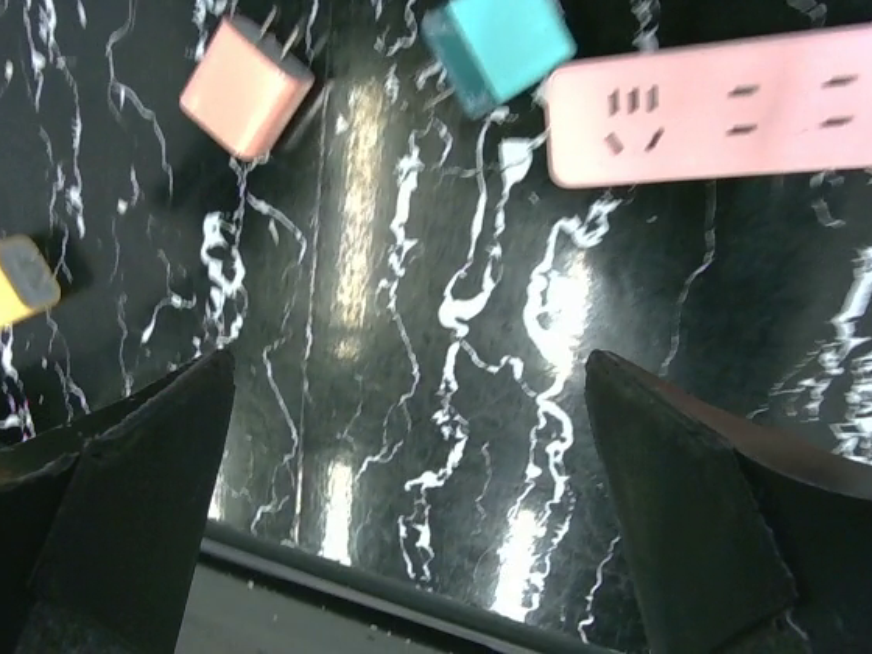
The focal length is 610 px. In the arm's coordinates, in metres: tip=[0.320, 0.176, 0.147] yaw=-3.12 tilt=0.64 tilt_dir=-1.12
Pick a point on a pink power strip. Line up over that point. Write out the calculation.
Pink power strip: pixel (794, 101)
Spot straight below the gripper: (501, 244)
Error right in the image ≈ 0.100 m
Error up in the image ≈ 0.062 m
Image right, in the arm's axes = (cos(yaw), sin(yaw)) = (cos(-3.12), sin(-3.12)) = (-1.000, -0.022)
Image up, in the arm's axes = (-sin(yaw), cos(yaw)) = (0.022, -1.000)
Move = error right × image right + error up × image up = 0.100 × (-1.000, -0.022) + 0.062 × (0.022, -1.000) = (-0.099, -0.064) m
New position = tip + move = (0.320, 0.176) + (-0.099, -0.064) = (0.221, 0.112) m
Length of the move = √((-0.099)² + (-0.064)²) = 0.118 m
Lined up already (within 0.02 m)? 0.118 ≥ 0.02, so no
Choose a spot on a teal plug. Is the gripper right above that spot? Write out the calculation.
Teal plug: pixel (500, 35)
Spot straight below the gripper: (501, 244)
Error right in the image ≈ 0.002 m
Error up in the image ≈ 0.085 m
Image right, in the arm's axes = (cos(yaw), sin(yaw)) = (cos(-3.12), sin(-3.12)) = (-1.000, -0.022)
Image up, in the arm's axes = (-sin(yaw), cos(yaw)) = (0.022, -1.000)
Move = error right × image right + error up × image up = 0.002 × (-1.000, -0.022) + 0.085 × (0.022, -1.000) = (0.000, -0.085) m
New position = tip + move = (0.320, 0.176) + (0.000, -0.085) = (0.320, 0.091) m
Length of the move = √(0.000² + (-0.085)²) = 0.085 m
Lined up (within 0.02 m)? 0.085 ≥ 0.02, so no
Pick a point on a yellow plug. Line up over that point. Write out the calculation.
Yellow plug: pixel (7, 284)
Spot straight below the gripper: (501, 244)
Error right in the image ≈ -0.267 m
Error up in the image ≈ -0.030 m
Image right, in the arm's axes = (cos(yaw), sin(yaw)) = (cos(-3.12), sin(-3.12)) = (-1.000, -0.022)
Image up, in the arm's axes = (-sin(yaw), cos(yaw)) = (0.022, -1.000)
Move = error right × image right + error up × image up = -0.267 × (-1.000, -0.022) + (-0.030) × (0.022, -1.000) = (0.266, 0.036) m
New position = tip + move = (0.320, 0.176) + (0.266, 0.036) = (0.586, 0.212) m
Length of the move = √(0.266² + 0.036²) = 0.268 m
Lined up already (within 0.02 m)? 0.268 ≥ 0.02, so no
